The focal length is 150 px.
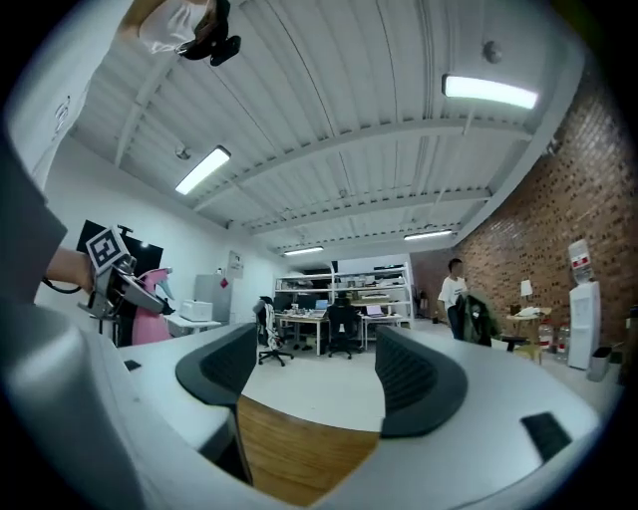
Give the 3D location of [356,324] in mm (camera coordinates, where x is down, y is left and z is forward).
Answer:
(1430, -812, 2799)

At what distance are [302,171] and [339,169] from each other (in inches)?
20.95

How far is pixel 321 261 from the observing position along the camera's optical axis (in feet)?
16.384

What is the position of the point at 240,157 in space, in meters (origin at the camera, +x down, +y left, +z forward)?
(-1.290, 1.015, 1.713)

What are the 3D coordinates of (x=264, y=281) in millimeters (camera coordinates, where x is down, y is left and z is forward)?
(812, 1464, 4140)

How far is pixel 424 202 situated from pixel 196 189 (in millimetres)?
4091

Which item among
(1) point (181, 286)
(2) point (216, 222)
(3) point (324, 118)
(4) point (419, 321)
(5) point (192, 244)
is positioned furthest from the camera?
(4) point (419, 321)

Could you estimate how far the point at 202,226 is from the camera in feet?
8.533

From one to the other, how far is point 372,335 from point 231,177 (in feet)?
14.083

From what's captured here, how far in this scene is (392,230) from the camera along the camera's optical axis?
147.07 inches

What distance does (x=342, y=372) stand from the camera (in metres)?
1.923

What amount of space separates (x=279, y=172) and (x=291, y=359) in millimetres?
3176

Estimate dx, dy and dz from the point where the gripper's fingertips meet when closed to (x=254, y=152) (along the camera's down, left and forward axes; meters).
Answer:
(-1.358, 0.787, 1.561)

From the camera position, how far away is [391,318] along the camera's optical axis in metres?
2.858

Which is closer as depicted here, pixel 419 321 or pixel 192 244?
pixel 192 244

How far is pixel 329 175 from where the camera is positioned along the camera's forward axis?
2097 mm

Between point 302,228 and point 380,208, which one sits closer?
point 380,208

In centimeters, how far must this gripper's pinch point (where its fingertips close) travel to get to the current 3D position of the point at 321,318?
319.4

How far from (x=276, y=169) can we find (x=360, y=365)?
3.218m

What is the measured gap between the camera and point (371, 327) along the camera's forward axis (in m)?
3.320

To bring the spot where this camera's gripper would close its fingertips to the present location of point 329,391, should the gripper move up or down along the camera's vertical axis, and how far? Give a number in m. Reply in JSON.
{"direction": "down", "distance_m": 1.607}

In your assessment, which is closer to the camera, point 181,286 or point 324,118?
point 324,118

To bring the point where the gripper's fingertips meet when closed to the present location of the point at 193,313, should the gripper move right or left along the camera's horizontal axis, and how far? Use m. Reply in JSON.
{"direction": "left", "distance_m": 1.519}

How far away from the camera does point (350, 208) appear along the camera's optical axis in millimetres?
2811

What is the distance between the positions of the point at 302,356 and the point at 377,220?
10.874 feet

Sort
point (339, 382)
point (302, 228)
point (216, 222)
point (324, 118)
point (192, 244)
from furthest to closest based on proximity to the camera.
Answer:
point (302, 228) > point (216, 222) > point (192, 244) > point (339, 382) > point (324, 118)

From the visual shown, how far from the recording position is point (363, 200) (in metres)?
2.640
